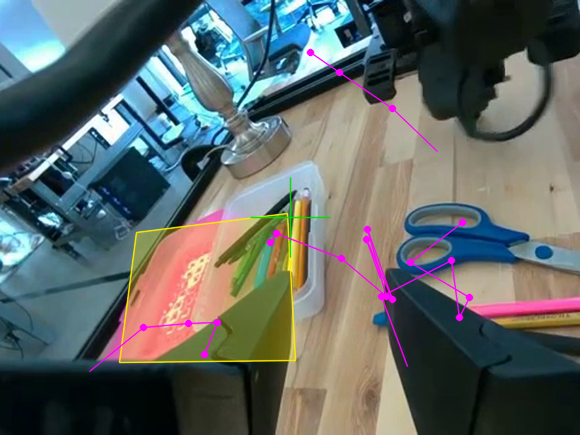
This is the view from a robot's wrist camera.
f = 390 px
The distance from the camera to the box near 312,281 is 0.336 metres.
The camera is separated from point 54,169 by 3.455 metres.
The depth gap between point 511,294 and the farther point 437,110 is 0.059 metres.
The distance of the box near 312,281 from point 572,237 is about 0.196 metres.
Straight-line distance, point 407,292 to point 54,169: 3.973 metres.
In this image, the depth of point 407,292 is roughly 0.088 metres.
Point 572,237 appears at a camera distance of 0.261 metres.
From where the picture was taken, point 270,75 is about 3.266 metres away.
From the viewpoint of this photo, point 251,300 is 0.085 metres away.
